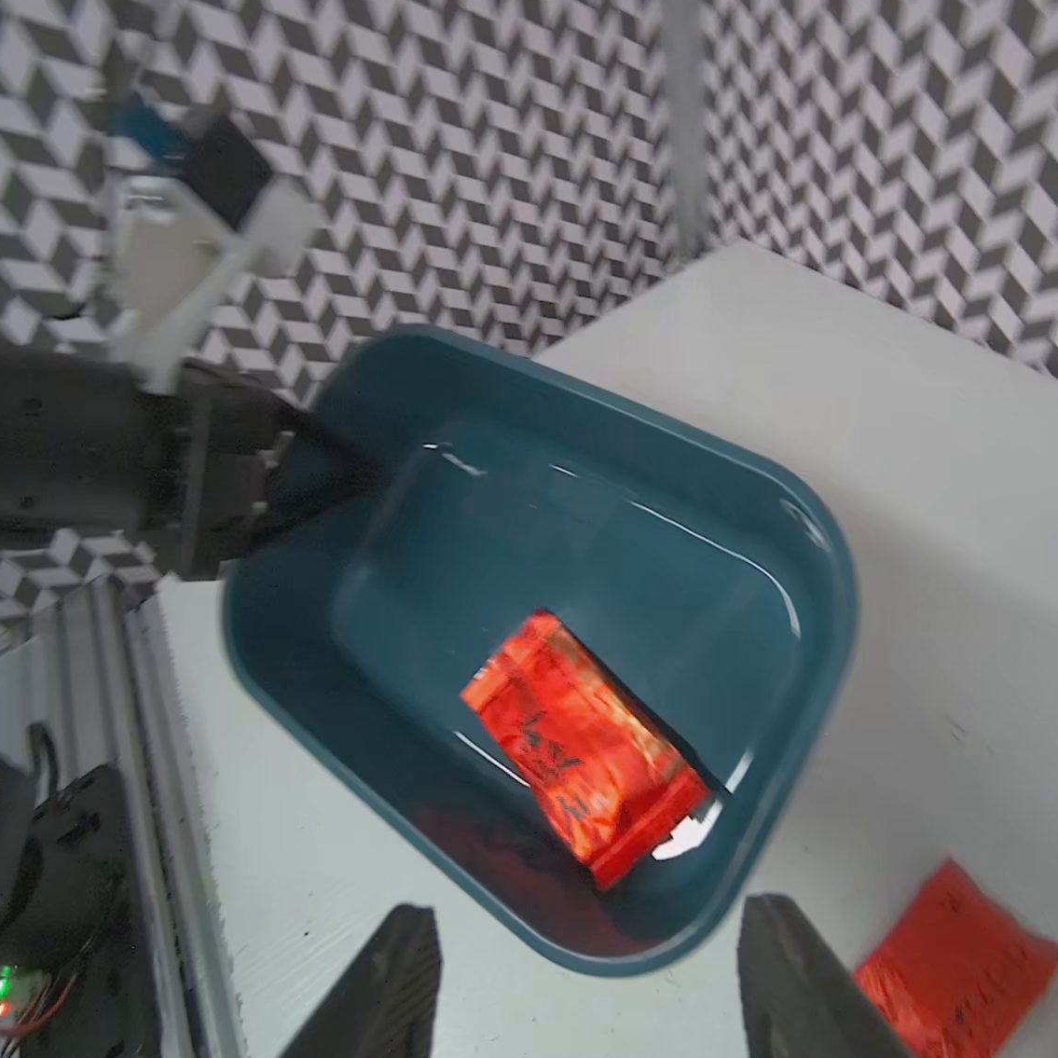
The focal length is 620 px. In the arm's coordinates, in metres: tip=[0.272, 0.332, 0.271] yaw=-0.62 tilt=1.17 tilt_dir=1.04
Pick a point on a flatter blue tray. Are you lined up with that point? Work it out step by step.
Flatter blue tray: at (543, 498)
Going straight down, the gripper lands at: (658, 1055)
Error right in the image: about -0.023 m
Error up in the image: about 0.189 m
Image right, in the arm's axes = (cos(yaw), sin(yaw)) = (cos(-0.62), sin(-0.62)) = (0.814, -0.581)
Image up, in the arm's axes = (-sin(yaw), cos(yaw)) = (0.581, 0.814)
Move = error right * image right + error up * image up = -0.023 * (0.814, -0.581) + 0.189 * (0.581, 0.814) = (0.091, 0.167) m
New position = tip + move = (0.272, 0.332) + (0.091, 0.167) = (0.363, 0.499) m
Length of the move = sqrt(0.091^2 + 0.167^2) = 0.190 m
Lined up (within 0.02 m)? 0.190 >= 0.02, so no
